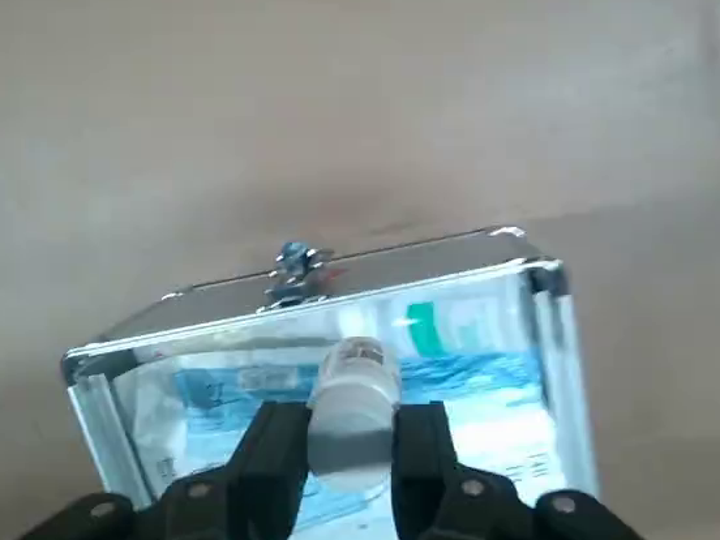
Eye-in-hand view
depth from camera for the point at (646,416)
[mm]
348

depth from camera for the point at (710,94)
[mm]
299

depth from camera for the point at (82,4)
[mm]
337

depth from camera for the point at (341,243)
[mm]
350

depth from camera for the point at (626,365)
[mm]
342

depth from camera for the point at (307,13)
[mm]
320

